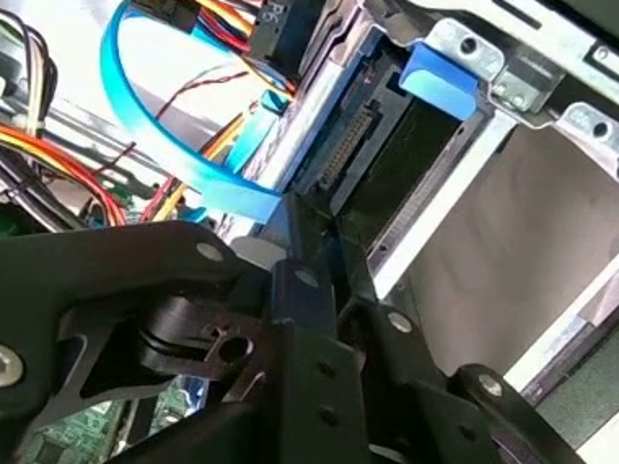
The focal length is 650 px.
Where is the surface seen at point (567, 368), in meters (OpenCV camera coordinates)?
(0.063, 0.034, 0.160)

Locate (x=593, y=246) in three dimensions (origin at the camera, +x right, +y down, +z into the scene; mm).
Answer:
(79, 4, 185)

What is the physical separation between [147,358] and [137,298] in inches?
0.57

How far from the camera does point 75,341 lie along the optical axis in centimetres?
8.9

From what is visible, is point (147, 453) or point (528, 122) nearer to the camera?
point (147, 453)

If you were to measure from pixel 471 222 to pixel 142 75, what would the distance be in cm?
16.2

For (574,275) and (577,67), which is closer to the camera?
(577,67)

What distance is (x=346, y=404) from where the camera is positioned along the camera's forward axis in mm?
86

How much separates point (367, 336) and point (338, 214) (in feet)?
0.158

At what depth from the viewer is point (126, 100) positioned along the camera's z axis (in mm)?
143

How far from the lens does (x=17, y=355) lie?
0.071m

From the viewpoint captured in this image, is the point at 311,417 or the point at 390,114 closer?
the point at 311,417

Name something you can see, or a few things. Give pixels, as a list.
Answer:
- flat blue data cable (126, 96)

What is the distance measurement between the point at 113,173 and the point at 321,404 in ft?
0.837

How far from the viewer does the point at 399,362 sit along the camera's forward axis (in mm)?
112

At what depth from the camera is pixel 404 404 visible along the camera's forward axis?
3.99 inches

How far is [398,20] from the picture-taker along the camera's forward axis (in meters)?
0.146

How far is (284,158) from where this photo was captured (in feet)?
0.537
